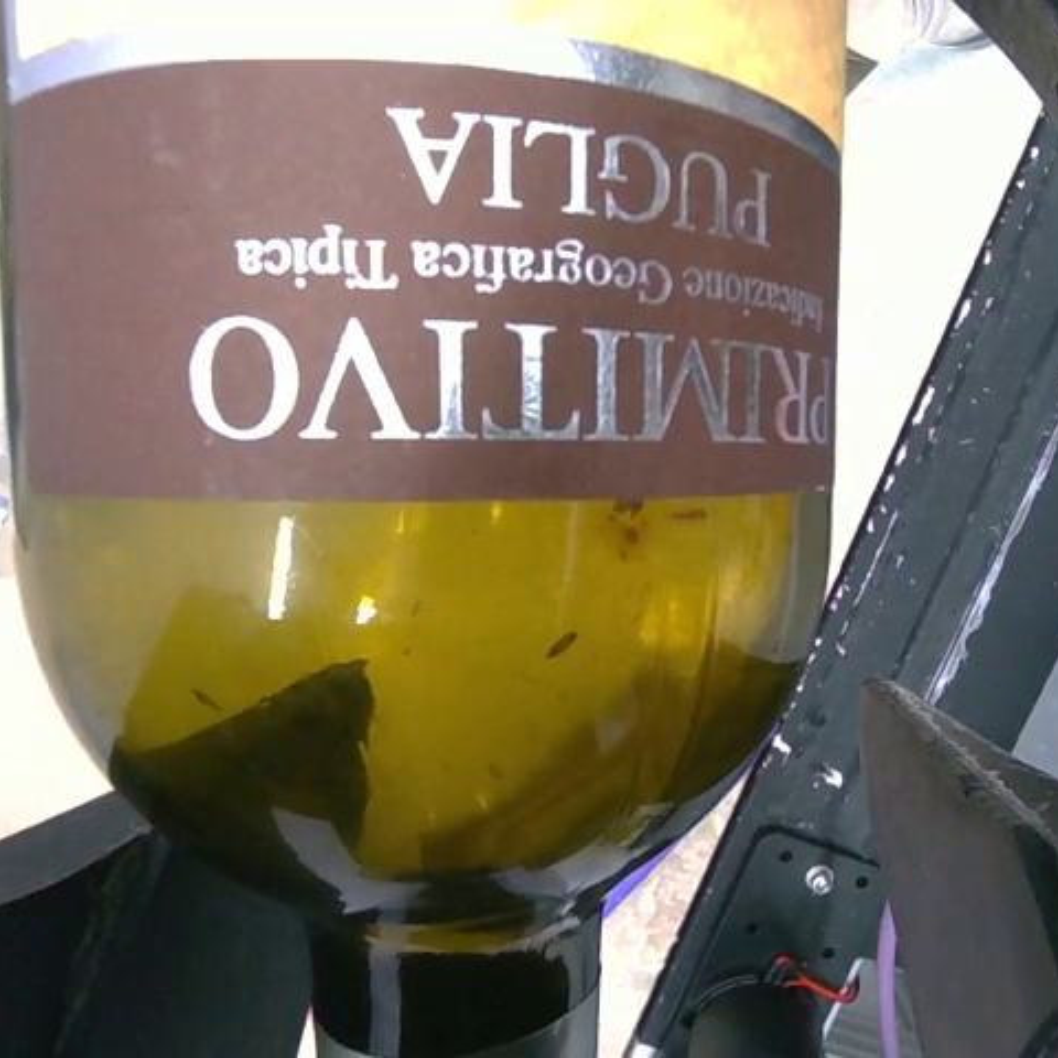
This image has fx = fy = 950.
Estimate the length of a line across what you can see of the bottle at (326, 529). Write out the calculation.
True span ≈ 7.0 cm
Edges: (18, 529), (827, 529)
Apparent span = 827 - 18 = 809 px
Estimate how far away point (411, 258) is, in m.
0.064
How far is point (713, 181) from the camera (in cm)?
7.4
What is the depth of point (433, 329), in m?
0.065
